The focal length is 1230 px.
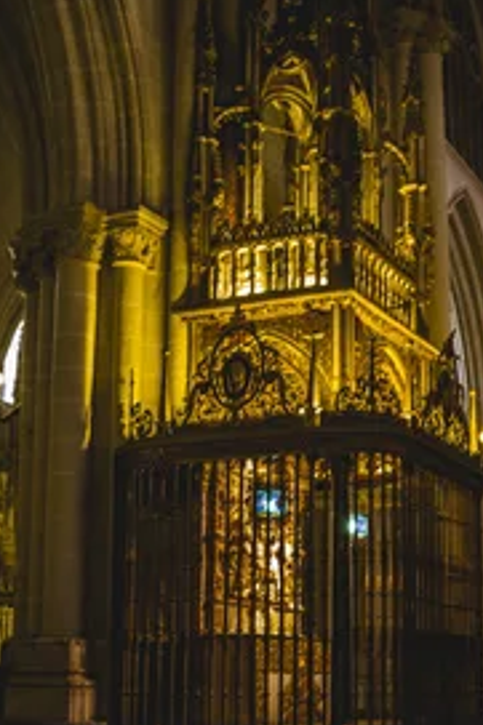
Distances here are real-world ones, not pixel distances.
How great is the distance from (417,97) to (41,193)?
5.57 meters

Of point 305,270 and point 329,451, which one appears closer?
point 329,451

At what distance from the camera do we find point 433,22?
18959 millimetres

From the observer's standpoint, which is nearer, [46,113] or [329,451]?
[329,451]

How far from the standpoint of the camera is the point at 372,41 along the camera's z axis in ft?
50.2

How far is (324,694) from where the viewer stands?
11499mm

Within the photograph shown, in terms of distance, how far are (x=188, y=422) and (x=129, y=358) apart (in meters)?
2.10

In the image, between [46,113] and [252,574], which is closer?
[252,574]

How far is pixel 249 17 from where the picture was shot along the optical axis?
50.8ft

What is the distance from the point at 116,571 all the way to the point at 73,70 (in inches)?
247

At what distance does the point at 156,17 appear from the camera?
15688mm

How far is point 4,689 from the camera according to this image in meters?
12.6

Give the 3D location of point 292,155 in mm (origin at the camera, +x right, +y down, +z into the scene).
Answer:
(636, -2534, 15624)

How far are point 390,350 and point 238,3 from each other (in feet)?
15.7

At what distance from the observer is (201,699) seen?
37.4 ft

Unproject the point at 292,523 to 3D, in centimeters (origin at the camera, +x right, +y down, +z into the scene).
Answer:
(52, 165, 1242)

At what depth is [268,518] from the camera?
11.6 meters

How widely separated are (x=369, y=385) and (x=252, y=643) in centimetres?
272

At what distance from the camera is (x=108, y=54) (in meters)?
15.0

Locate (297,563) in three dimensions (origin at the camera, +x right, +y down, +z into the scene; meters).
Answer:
(0.55, 1.99, 11.99)

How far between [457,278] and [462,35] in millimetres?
4600
